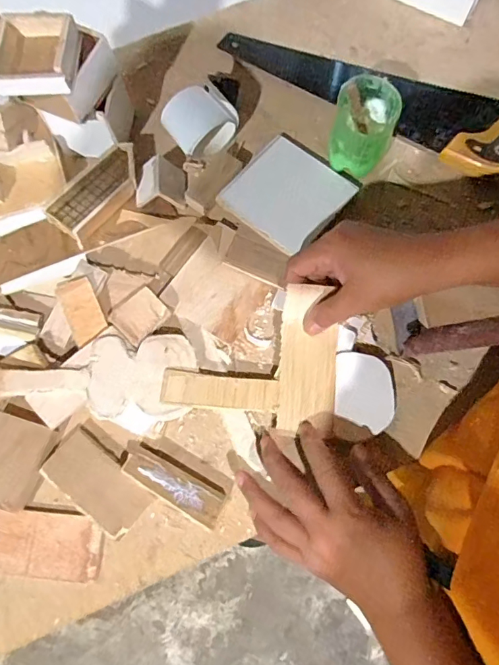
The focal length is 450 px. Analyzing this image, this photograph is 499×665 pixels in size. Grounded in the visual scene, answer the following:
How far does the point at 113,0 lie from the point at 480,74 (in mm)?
684

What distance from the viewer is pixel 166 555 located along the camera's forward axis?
36.9cm

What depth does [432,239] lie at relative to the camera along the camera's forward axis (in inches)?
13.87

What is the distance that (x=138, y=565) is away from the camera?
0.368 meters

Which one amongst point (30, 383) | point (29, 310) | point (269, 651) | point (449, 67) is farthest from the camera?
point (269, 651)

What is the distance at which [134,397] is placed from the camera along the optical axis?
0.386m

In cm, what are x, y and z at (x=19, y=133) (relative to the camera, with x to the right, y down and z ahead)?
(-22.2, -19.1, 44.3)

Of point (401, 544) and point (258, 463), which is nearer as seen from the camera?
point (401, 544)

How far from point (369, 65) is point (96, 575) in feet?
1.915

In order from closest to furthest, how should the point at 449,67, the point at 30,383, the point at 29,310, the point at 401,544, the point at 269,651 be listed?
the point at 401,544
the point at 30,383
the point at 29,310
the point at 449,67
the point at 269,651

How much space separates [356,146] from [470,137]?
125 millimetres

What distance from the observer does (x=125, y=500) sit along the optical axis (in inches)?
14.77

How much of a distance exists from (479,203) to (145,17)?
2.435 feet

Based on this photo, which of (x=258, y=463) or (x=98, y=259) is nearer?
(x=258, y=463)

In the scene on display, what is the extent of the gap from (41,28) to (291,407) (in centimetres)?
38.1

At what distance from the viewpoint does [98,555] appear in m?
0.368

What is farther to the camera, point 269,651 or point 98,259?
point 269,651

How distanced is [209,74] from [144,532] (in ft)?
1.548

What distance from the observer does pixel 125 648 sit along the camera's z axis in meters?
1.071

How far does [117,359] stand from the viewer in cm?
39.2

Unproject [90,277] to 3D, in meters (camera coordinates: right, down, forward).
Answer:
(-0.146, -0.050, 0.416)

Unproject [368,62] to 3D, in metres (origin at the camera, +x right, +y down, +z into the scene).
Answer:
(0.134, -0.304, 0.518)

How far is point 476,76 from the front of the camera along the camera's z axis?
504 millimetres
